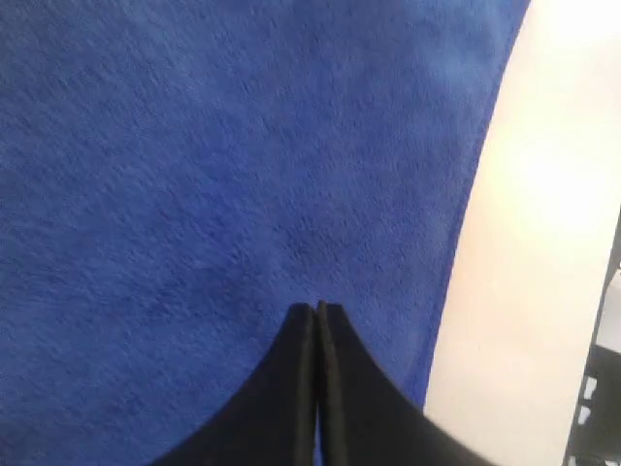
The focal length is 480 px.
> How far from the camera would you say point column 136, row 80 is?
0.118 meters.
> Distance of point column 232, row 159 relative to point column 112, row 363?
0.061 meters.
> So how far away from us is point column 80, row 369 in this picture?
0.113 meters.
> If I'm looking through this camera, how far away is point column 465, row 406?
0.216 meters.
